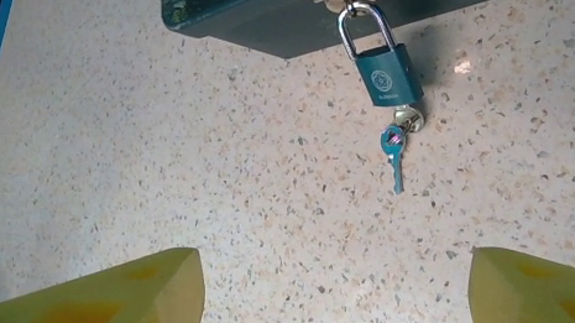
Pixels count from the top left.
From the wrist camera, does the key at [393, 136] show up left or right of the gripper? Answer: right
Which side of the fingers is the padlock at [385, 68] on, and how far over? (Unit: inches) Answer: 0.9 in to the right
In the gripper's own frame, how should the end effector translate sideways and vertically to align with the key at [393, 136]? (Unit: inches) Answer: 1.1 in to the right and 1.7 in down
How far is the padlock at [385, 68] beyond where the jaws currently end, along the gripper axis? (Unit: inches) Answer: about 4.6 in
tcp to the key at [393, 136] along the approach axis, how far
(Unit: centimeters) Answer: about 11.8 cm
